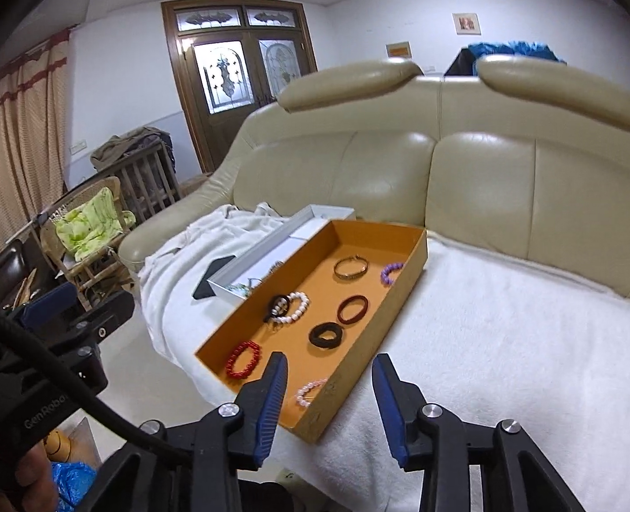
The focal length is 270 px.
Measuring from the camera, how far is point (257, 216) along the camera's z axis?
76.9cm

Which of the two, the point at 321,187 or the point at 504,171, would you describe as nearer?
the point at 504,171

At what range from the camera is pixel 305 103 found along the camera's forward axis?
86.8 cm

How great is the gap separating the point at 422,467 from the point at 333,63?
16.217ft

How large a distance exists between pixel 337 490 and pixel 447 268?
0.393 metres

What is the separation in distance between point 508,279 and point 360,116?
2.053 feet

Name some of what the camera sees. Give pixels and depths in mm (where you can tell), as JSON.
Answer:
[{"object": "pink bracelet", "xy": [308, 388]}, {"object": "orange tray", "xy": [403, 260]}, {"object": "white-covered sofa", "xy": [520, 313], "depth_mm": 309}]

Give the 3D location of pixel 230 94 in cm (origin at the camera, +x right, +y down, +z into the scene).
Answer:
(-102.3, -197.5, 274.6)

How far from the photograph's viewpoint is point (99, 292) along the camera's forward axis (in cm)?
135.6

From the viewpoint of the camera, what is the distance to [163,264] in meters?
0.710

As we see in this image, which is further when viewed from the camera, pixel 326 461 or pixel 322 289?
pixel 322 289

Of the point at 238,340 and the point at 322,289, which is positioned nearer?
the point at 238,340

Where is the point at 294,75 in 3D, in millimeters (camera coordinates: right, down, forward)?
(-324, -2673, 3333)

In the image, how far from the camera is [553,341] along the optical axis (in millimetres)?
250

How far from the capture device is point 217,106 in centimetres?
268.5

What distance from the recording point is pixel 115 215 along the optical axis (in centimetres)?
137.2

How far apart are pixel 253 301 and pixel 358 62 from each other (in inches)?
31.66

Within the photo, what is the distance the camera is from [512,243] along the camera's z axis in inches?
16.50
